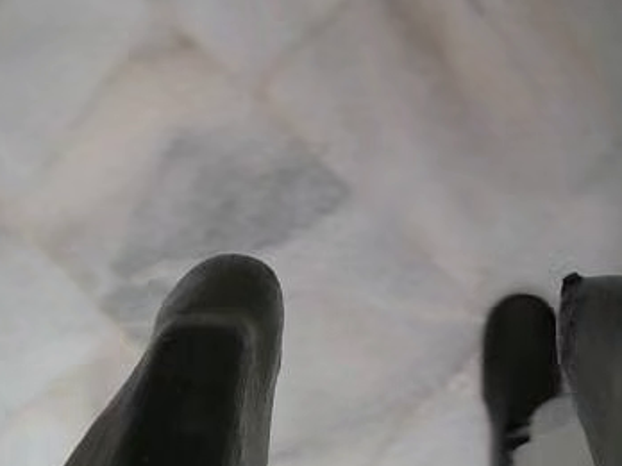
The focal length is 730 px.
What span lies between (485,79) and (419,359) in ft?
0.886

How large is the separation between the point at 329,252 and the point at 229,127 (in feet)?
0.514

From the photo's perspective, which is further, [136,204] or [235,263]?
[136,204]

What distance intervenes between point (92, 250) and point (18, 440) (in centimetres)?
19.9

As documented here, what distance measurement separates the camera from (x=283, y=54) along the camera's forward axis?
0.698 m

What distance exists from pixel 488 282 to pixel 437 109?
170mm

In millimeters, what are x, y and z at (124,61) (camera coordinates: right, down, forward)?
(-186, -172, 726)

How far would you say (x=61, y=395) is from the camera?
71.8cm

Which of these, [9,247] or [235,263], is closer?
[235,263]

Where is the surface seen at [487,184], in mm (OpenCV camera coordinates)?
(164, -45, 661)

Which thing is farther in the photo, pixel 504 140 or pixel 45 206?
pixel 45 206

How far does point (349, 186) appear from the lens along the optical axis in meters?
0.682

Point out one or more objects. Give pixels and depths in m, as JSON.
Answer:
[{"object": "marble floor", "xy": [315, 63], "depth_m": 0.693}]

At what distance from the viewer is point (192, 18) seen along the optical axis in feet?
2.349

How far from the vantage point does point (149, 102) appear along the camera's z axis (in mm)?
718

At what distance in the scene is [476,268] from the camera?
65.8cm

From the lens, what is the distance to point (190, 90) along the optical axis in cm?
71.2

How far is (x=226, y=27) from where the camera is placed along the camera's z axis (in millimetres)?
709
